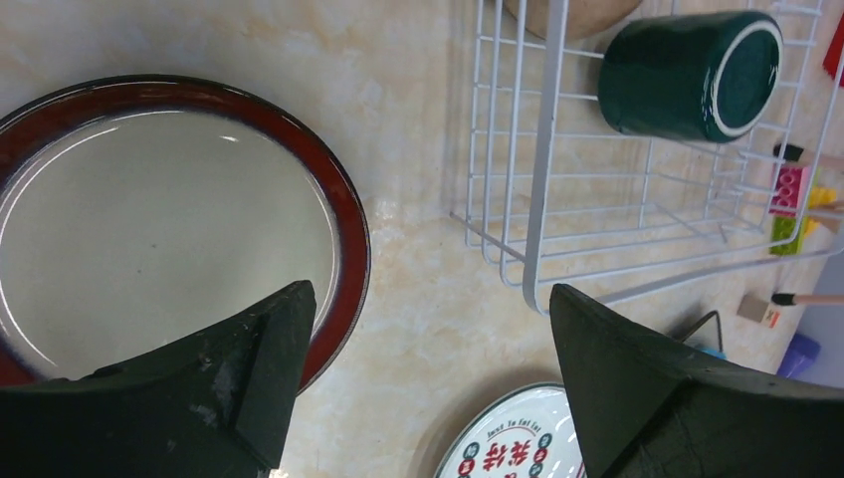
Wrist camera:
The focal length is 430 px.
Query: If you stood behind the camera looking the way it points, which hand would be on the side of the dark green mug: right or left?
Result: right
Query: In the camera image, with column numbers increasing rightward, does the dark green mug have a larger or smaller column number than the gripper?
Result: larger
